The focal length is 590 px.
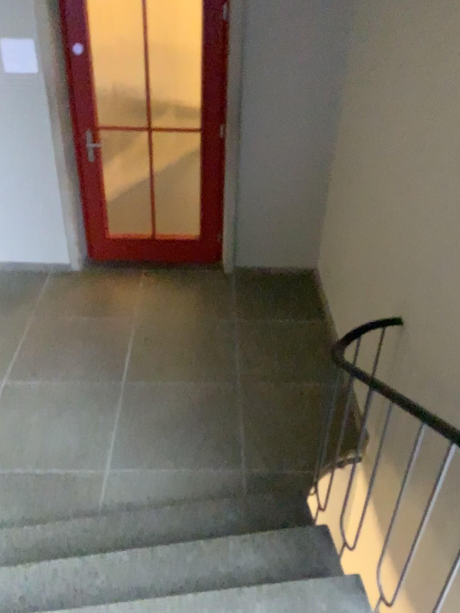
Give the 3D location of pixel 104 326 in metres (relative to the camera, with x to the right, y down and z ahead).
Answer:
(-0.89, 0.14, 4.21)

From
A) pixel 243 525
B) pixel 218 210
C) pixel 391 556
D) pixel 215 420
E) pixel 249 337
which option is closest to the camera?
pixel 391 556

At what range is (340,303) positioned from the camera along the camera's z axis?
4010 millimetres

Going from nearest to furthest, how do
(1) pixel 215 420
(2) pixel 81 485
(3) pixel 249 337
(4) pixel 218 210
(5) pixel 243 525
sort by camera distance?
1. (5) pixel 243 525
2. (2) pixel 81 485
3. (1) pixel 215 420
4. (3) pixel 249 337
5. (4) pixel 218 210

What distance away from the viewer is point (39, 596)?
7.47 ft

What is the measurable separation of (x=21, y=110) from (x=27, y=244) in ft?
3.46

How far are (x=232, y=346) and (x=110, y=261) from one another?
142cm

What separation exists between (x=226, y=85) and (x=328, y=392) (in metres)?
2.29

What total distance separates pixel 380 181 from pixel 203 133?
66.3 inches

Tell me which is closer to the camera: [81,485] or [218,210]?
[81,485]

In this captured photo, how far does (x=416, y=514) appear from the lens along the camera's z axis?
2511 millimetres

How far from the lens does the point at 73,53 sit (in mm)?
4011

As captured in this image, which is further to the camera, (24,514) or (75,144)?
(75,144)

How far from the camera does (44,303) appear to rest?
441 centimetres

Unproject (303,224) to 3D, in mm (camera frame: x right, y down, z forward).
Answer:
(572, -640, 4635)

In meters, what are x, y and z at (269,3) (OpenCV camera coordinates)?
(0.25, -1.91, 3.71)

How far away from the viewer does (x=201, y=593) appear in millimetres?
2206

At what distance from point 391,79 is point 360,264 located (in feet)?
3.45

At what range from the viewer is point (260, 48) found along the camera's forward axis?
12.7ft

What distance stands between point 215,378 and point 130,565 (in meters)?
1.55

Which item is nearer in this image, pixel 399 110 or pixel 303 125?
pixel 399 110

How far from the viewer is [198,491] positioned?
304 centimetres

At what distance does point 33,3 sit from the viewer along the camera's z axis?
3.71 metres
